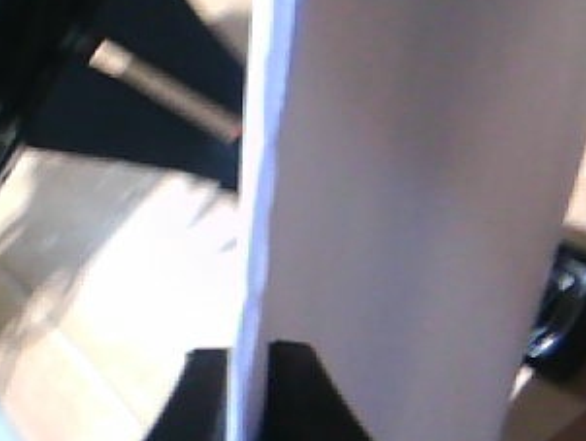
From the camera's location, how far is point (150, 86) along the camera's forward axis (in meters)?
0.207

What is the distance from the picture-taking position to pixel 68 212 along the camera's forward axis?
0.429 metres

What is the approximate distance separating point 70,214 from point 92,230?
0.063 ft

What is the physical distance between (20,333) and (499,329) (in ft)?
0.847

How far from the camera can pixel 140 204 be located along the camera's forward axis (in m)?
0.406

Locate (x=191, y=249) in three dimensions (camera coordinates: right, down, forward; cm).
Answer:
(-4.0, 1.2, 38.0)

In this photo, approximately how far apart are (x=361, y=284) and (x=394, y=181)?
17 mm

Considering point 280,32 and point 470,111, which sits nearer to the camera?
point 280,32

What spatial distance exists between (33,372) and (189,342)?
8.0cm

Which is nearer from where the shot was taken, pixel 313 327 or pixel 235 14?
pixel 313 327

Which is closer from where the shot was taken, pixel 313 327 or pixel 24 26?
pixel 313 327

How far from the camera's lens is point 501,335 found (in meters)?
0.214

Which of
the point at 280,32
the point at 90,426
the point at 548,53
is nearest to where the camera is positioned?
the point at 280,32

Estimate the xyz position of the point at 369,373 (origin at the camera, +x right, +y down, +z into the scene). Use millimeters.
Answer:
(13, 25, 157)

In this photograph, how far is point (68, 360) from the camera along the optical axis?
0.389 m

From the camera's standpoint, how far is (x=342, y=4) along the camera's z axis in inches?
4.62

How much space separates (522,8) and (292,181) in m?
0.091

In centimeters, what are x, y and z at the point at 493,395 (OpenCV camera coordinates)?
(4.5, 3.9, 22.0)

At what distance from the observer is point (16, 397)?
397 millimetres

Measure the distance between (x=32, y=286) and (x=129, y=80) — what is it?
0.237 metres

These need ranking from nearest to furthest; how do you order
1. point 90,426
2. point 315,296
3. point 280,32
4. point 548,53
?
point 280,32, point 315,296, point 548,53, point 90,426

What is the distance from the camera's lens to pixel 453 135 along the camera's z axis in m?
0.166

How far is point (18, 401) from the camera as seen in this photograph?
1.297ft
